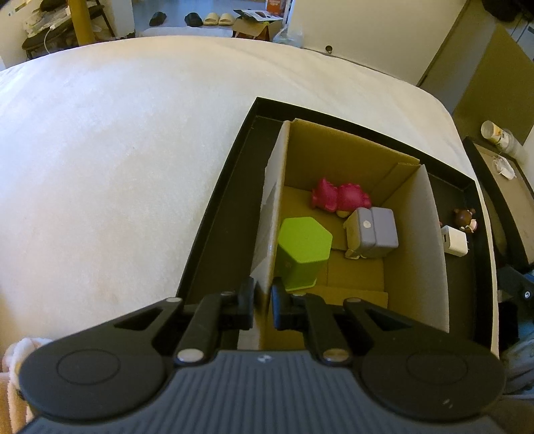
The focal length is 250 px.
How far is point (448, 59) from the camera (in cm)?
85.6
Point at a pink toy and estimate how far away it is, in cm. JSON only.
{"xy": [342, 199], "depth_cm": 24.8}
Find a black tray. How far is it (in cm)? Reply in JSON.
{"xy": [219, 261], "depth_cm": 24.5}
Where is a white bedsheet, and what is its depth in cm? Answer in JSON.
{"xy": [117, 138], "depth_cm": 29.1}
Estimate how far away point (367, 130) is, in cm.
31.6
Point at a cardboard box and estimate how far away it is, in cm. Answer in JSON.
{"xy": [249, 29], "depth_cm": 103.7}
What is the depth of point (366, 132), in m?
0.320
